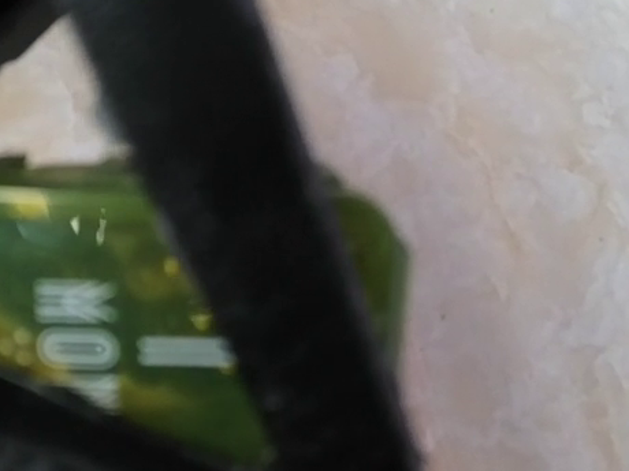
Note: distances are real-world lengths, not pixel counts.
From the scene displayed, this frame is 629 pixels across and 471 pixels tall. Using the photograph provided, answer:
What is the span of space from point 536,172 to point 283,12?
5.16 inches

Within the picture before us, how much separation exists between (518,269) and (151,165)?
263mm

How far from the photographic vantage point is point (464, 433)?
25.3 cm

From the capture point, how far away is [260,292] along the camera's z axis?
44mm

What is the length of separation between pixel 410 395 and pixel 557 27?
0.206 m

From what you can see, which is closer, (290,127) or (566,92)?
(290,127)

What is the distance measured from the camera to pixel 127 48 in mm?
36

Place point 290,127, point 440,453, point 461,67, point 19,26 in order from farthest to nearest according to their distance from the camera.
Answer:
1. point 461,67
2. point 440,453
3. point 19,26
4. point 290,127

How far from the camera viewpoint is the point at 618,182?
0.316m

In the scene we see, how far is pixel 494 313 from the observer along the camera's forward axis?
27.4 centimetres

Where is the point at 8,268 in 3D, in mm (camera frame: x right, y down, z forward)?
(-24, 3, 52)

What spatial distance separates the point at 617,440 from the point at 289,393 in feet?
0.881

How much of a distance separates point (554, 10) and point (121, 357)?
34.4 centimetres

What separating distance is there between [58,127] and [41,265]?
21.3 cm

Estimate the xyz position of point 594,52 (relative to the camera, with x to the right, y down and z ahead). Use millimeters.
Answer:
(144, -94, 341)

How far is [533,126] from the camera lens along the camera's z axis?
1.022 ft

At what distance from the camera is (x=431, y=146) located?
0.954 feet

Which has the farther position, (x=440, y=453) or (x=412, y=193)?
(x=412, y=193)

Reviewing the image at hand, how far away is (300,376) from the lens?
4.7 centimetres

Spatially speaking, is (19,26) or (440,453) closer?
(19,26)

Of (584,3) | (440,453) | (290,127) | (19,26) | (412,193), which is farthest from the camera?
(584,3)

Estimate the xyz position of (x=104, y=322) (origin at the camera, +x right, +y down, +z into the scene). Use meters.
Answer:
(-0.017, 0.007, 0.054)

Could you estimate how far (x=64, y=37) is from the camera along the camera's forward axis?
26.0 cm
